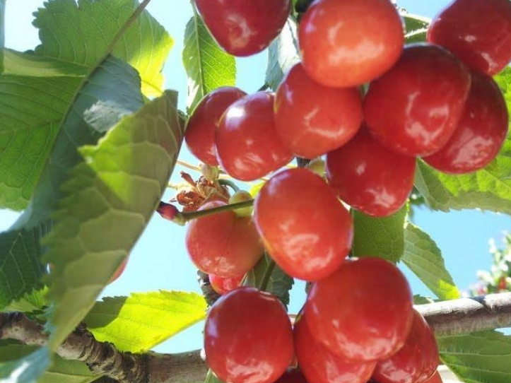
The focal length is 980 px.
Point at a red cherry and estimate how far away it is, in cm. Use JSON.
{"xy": [418, 100], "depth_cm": 20.3}
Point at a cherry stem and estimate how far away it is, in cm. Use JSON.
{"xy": [210, 212], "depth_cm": 25.7}
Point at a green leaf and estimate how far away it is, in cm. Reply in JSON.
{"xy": [109, 208], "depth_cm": 19.4}
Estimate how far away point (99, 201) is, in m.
0.192
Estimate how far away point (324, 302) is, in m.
0.212
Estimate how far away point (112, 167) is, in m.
0.195
